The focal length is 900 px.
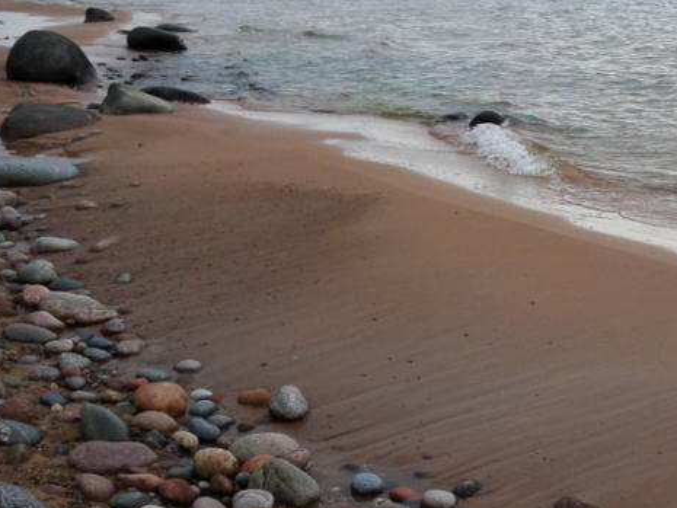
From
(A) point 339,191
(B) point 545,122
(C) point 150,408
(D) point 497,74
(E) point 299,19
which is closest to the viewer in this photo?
(C) point 150,408

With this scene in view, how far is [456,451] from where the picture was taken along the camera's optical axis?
4.61m

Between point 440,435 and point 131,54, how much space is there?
19.9 metres

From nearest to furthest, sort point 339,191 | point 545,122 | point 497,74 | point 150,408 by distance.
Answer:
point 150,408, point 339,191, point 545,122, point 497,74

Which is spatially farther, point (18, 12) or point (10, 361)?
point (18, 12)

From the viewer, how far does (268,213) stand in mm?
8477

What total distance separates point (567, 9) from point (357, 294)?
1304 inches

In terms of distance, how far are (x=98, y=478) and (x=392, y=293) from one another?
109 inches

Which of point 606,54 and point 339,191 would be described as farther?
point 606,54

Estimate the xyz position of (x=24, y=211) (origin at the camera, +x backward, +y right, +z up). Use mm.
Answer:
(-8980, -2996, 410)

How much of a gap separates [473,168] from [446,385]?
21.3 ft

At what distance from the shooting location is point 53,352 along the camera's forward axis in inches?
232

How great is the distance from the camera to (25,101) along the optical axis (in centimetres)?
1542

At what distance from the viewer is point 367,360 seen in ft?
18.6

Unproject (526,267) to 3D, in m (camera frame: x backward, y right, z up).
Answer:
(-6.89, 1.46, -0.10)

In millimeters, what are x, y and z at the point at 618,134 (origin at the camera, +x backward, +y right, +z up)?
(-13457, 4306, 1842)

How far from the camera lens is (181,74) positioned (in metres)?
20.2

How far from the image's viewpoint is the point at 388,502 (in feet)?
13.7

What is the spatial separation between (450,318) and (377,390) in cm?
103

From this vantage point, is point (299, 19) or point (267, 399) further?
point (299, 19)

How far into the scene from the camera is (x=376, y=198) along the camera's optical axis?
869 centimetres

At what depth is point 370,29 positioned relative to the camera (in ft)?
94.7

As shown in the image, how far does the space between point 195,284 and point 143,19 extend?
1052 inches
